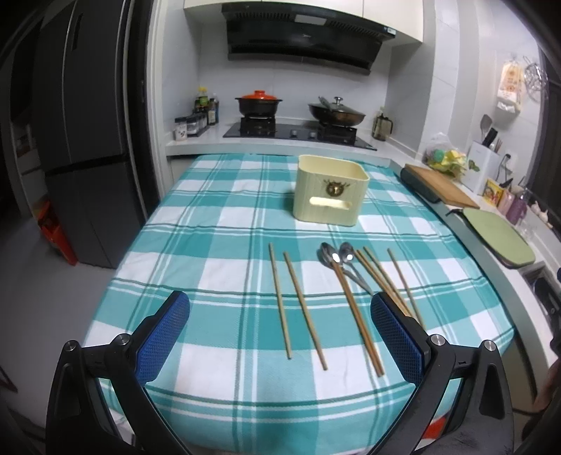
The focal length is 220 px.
Distance of the wok located at (336, 112) from the lens? 91.2 centimetres.
Please report the distance between the lens and the point at (270, 83). Roughly 113.8 centimetres from the viewpoint.
Give the depth of the cream utensil box located at (329, 189) relative to the camera. Maybe 45.0 centimetres.
Tell me the distance from the viewpoint to the teal checked tablecloth located at (217, 245). About 41.9 centimetres from the camera.
Which of these is closer to the viewer: the point at (113, 295) or the red-lidded pot located at (259, 103)? The point at (113, 295), it seems.
